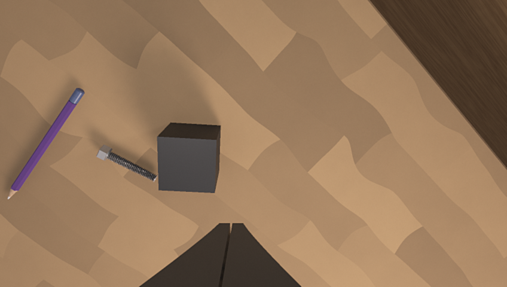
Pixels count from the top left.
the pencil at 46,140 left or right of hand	Left.
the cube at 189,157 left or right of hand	Left.
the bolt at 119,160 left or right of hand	Left.
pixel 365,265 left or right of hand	Right.
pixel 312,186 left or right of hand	Right.
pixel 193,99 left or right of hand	Left.
